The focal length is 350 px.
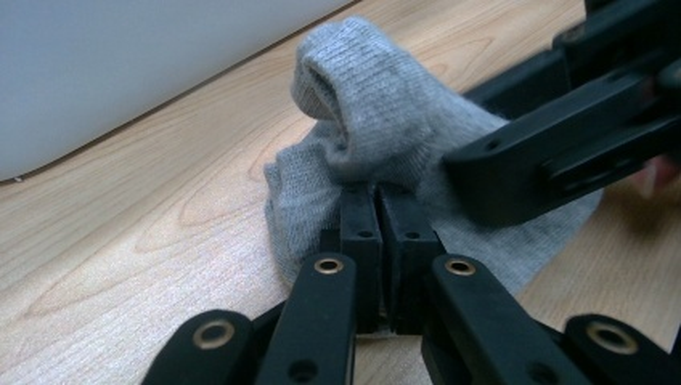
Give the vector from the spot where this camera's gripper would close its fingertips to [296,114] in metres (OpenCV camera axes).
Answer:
(-0.029, -0.043, 0.043)

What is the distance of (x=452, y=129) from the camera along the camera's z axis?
8.8cm

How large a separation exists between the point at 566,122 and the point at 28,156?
16.2 centimetres

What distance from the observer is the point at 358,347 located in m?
0.10

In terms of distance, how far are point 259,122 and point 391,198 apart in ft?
0.29

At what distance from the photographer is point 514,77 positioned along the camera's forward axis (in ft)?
0.31

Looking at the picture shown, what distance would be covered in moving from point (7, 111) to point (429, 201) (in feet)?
0.42

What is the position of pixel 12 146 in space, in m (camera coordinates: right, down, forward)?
(-0.108, -0.015, 0.114)

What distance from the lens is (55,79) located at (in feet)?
0.37

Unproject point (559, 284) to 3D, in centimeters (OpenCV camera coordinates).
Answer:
(7.5, 3.1, 11.8)

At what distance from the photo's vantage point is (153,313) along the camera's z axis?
0.331 ft

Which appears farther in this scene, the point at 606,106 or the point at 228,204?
the point at 228,204

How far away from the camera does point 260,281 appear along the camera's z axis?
0.11 m

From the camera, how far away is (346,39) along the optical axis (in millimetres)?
80

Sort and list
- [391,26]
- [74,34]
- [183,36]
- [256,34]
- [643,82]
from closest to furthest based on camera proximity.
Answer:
1. [643,82]
2. [74,34]
3. [183,36]
4. [256,34]
5. [391,26]

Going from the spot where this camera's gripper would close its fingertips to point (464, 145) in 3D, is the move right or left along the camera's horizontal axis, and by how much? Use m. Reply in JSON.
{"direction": "right", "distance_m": 0.021}

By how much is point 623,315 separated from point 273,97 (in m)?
0.16

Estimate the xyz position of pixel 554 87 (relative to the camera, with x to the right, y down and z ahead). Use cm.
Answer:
(5.9, -2.9, 9.6)

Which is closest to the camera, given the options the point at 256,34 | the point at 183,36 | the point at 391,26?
the point at 183,36

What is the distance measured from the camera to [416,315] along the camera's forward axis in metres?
0.07

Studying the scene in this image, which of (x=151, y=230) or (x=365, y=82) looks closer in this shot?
(x=365, y=82)

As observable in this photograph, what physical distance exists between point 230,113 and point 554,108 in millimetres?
124

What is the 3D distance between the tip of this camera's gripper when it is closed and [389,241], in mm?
36

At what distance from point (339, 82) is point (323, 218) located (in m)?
0.04

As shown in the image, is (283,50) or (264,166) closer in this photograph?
(264,166)

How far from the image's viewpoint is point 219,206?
0.409ft

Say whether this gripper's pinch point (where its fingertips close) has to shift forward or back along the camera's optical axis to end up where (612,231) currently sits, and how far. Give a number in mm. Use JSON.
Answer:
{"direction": "forward", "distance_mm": 20}
